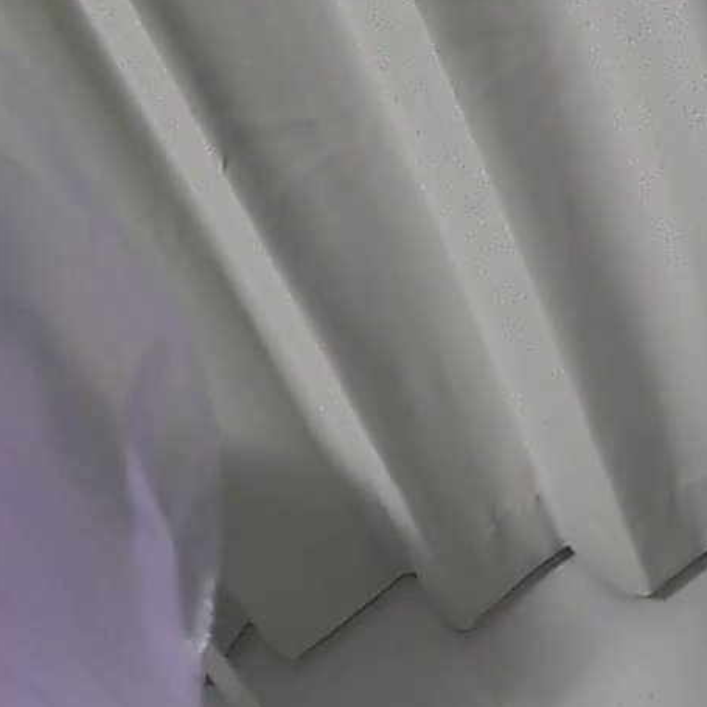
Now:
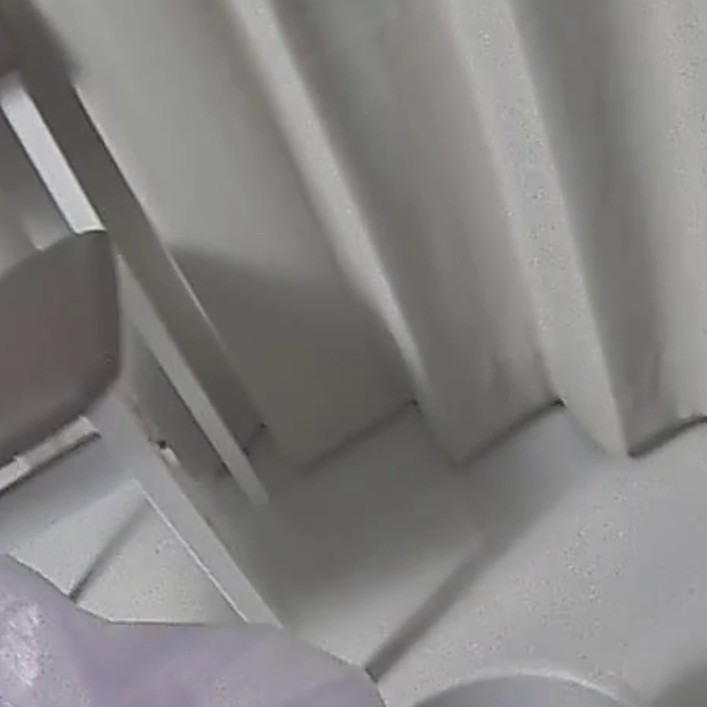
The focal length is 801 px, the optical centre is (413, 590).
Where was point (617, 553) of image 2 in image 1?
[665, 706]
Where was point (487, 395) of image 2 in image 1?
[489, 554]
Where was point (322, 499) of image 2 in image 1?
[321, 697]
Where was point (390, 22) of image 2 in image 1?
[338, 158]
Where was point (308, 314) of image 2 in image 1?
[286, 493]
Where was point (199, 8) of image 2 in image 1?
[139, 174]
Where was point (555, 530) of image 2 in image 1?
[588, 692]
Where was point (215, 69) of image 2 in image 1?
[160, 236]
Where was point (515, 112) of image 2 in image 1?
[481, 232]
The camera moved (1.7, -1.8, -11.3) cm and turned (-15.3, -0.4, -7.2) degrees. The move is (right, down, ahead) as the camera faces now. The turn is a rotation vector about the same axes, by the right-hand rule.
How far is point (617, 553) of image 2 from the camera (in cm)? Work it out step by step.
In image 1: (665, 706)
Lens distortion: too large to triangulate
Depth by eye ≈ 81.4 cm
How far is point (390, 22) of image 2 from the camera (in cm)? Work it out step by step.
In image 1: (338, 158)
Lens distortion: too large to triangulate
Depth by eye ≈ 61.9 cm
